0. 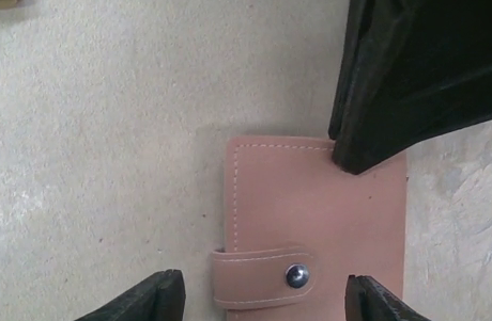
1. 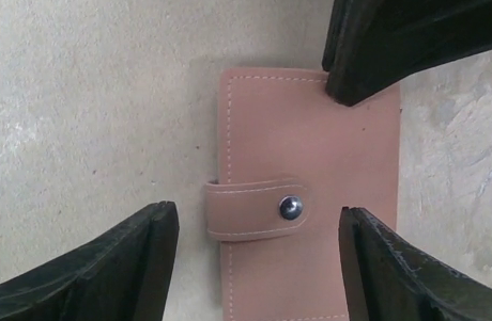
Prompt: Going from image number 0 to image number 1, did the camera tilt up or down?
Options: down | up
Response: down

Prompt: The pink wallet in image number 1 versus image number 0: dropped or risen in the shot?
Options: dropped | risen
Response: risen

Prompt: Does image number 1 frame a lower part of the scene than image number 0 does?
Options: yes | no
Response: yes

